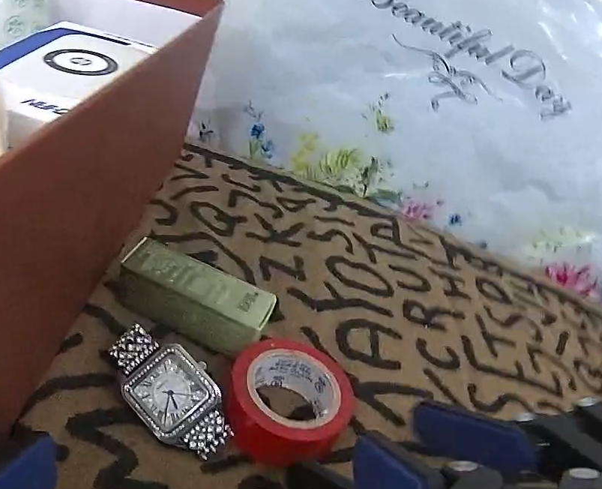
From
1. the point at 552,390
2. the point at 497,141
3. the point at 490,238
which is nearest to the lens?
the point at 552,390

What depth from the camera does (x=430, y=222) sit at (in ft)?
1.40

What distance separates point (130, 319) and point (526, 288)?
0.932ft

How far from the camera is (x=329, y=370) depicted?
8.30 inches

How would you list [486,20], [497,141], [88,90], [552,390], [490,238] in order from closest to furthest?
[88,90], [552,390], [486,20], [497,141], [490,238]

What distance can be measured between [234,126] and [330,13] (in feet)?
0.37

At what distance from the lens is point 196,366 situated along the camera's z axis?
0.19 meters

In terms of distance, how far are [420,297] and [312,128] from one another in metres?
0.16

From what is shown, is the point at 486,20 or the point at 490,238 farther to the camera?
the point at 490,238

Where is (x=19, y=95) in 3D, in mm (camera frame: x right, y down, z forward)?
(-100, -57, 180)

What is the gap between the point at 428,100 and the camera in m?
0.38

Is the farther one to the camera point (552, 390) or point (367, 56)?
point (367, 56)

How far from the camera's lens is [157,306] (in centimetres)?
21.8

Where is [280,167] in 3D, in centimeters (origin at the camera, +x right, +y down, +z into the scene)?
(-1.4, -5.5, 39.7)

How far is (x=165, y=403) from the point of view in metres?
0.18

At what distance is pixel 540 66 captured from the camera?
1.172ft

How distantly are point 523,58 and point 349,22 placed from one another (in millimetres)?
124

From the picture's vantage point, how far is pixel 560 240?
1.374 feet

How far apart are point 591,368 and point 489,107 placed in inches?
7.50

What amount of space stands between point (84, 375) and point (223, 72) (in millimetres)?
266

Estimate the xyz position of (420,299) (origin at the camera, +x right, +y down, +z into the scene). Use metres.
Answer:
(0.068, 0.030, 0.311)

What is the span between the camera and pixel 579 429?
178 millimetres

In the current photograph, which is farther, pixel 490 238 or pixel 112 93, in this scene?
pixel 490 238
